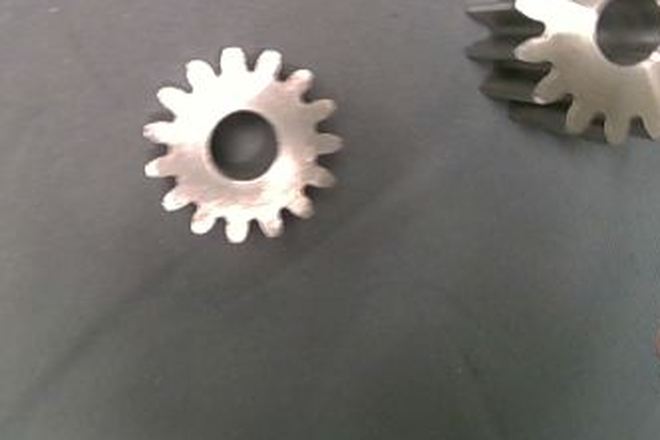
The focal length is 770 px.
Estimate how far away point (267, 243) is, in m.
0.197
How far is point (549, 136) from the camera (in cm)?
20.0
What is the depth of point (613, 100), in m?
0.169
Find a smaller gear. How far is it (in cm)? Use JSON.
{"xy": [237, 90], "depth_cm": 16.7}
